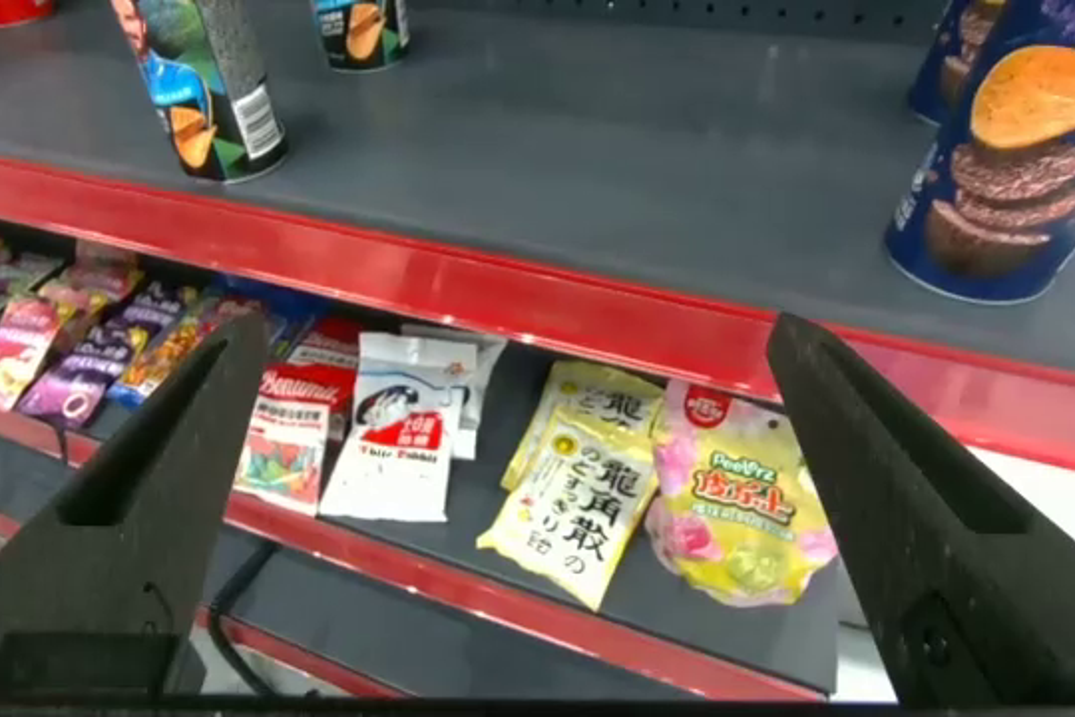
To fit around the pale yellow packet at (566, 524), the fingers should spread 11.8 cm.
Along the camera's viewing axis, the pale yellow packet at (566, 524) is 65.1 cm out.
